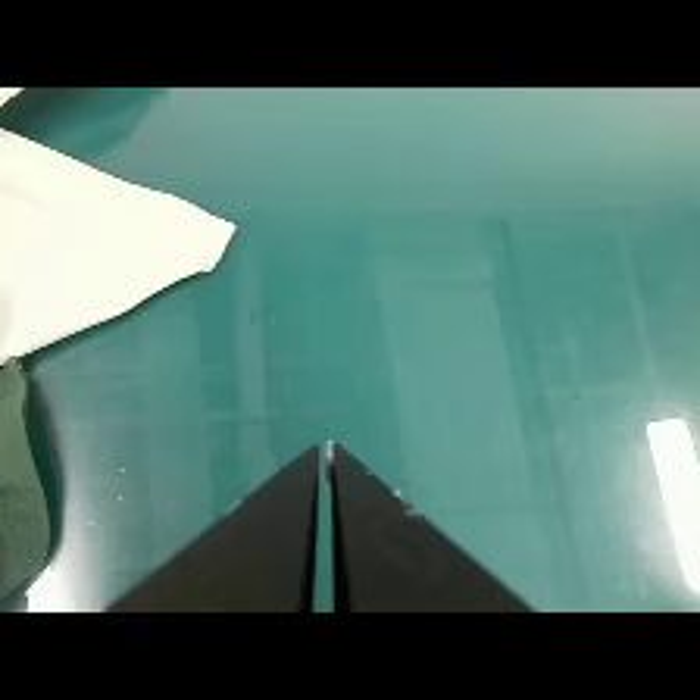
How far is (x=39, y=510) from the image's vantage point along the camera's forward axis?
1.068 feet

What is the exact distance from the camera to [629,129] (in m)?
0.493

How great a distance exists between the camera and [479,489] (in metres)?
0.390

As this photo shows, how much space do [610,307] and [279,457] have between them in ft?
0.738

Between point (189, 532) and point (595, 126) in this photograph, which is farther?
point (595, 126)

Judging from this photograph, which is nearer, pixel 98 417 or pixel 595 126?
pixel 98 417

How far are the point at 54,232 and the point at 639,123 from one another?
1.230ft

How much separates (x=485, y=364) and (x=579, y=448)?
0.069 metres

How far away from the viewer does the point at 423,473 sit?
38.5cm

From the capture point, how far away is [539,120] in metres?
0.489

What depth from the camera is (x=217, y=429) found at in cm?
36.4

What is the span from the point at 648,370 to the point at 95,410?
31.1 cm

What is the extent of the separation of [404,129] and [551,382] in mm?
180

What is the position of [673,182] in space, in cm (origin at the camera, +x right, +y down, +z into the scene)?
(22.3, -11.5, 48.3)

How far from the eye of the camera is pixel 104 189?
1.301 feet

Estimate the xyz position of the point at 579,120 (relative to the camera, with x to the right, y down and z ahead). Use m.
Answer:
(0.166, -0.159, 0.492)

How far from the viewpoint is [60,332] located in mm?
359

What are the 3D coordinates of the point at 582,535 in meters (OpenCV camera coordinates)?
(0.136, 0.092, 0.397)

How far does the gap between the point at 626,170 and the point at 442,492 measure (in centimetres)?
25.1

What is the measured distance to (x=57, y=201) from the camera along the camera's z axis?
0.385m
